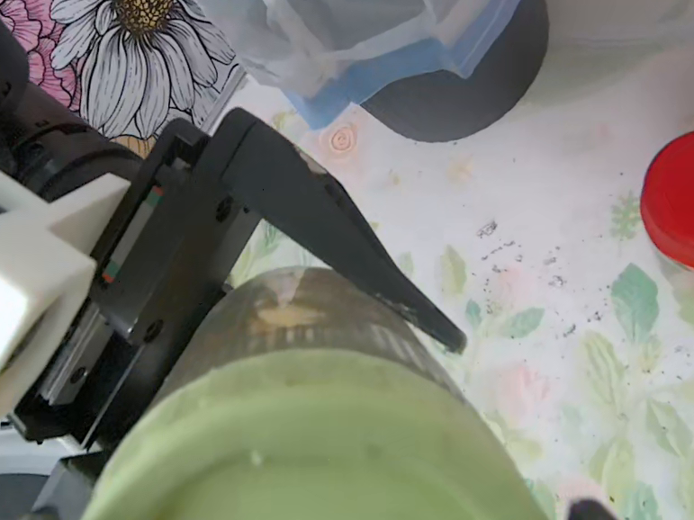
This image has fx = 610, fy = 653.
Does the spot at pixel x=177, y=8 appear closer to the camera than the spot at pixel x=218, y=494 in this picture? Reply YES or NO.

NO

The spot at pixel x=559, y=357 or the spot at pixel x=372, y=76: which one is farther away from the camera?

The spot at pixel x=559, y=357

Is the spot at pixel x=540, y=513 in front of the spot at pixel x=126, y=75, as seen from the camera? Reply YES or NO.

YES

How far does the spot at pixel x=125, y=505 lie from the point of view of this shot? Roughly is fine. Spell it out.

Eight centimetres

Determine the distance from the spot at pixel x=126, y=75 to the spot at pixel x=540, y=513. Roughly is fine. Spell it out.

Seventy centimetres

Between the spot at pixel x=218, y=494 and the spot at pixel x=559, y=357, how far is it? Roughly is fine. Spell it out.

Forty-three centimetres

